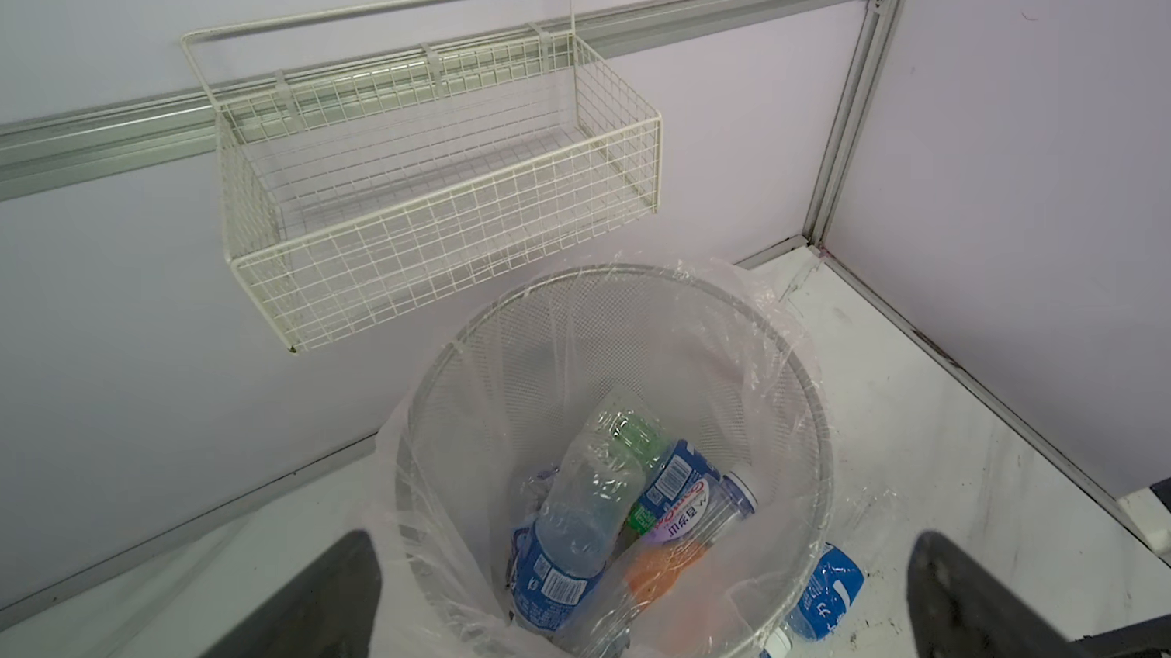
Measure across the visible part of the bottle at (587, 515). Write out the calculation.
Actual size ≈ 6.3 cm
Opposite edges: (548, 495), (616, 531)
Apparent size = √((616 − 548)² + (531 − 495)²) = 77 px
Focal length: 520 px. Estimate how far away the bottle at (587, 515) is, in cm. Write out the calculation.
Distance = focal length × actual size / apparent size = 520 × 6.3 / 77 = 42.5 cm
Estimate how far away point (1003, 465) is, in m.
0.62
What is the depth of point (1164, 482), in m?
0.34
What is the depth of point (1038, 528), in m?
0.57
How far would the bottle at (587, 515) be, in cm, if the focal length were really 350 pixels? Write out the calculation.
Distance = focal length × actual size / apparent size = 350 × 6.3 / 77 = 28.6 cm
